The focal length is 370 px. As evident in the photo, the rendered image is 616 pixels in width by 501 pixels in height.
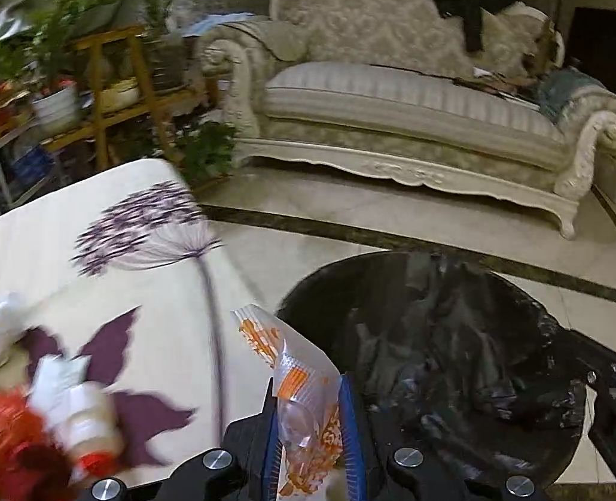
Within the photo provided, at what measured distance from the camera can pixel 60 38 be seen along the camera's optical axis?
2.645 feet

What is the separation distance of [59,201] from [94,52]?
2.815ft

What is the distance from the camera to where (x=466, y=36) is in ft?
5.07

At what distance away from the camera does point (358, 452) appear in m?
0.07

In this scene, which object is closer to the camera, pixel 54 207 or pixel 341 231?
pixel 54 207

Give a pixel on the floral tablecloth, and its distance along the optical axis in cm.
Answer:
[116,254], 24.1 cm

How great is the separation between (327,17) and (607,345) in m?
2.00

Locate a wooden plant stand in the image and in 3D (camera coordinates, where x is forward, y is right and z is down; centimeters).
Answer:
(98, 108), at (95.2, -64.4, -46.5)

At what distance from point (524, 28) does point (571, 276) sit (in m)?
1.36

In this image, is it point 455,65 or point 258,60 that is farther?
point 455,65

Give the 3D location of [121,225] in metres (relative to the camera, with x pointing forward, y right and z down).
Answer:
(0.270, -0.150, -0.024)

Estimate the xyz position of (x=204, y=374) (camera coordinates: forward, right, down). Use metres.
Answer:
(0.167, -0.051, 0.060)

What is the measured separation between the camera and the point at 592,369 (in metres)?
0.12

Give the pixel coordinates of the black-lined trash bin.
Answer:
(433,363)

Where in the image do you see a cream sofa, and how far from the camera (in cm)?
(427, 117), 129.9 cm

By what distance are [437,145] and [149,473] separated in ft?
4.88

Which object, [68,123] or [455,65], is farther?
[455,65]

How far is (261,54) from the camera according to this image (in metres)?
1.37

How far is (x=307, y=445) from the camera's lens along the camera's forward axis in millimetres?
103

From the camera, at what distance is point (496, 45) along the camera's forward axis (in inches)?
60.96

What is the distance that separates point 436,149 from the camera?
139.6 centimetres
